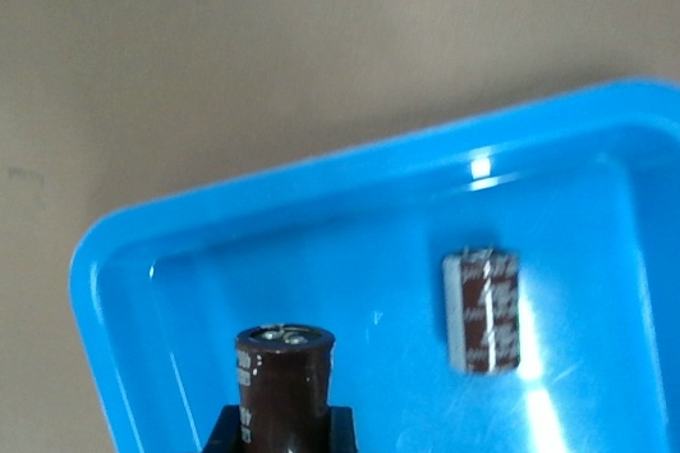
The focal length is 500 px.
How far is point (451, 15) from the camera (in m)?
0.200
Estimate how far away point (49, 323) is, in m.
0.256
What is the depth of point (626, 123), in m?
0.170
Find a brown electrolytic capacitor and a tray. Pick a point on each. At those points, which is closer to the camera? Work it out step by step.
Brown electrolytic capacitor: pixel (283, 358), depth ≈ 13.5 cm
Tray: pixel (596, 182), depth ≈ 20.1 cm
Compare the depths: 13.5 < 20.1
Closer to the camera: brown electrolytic capacitor
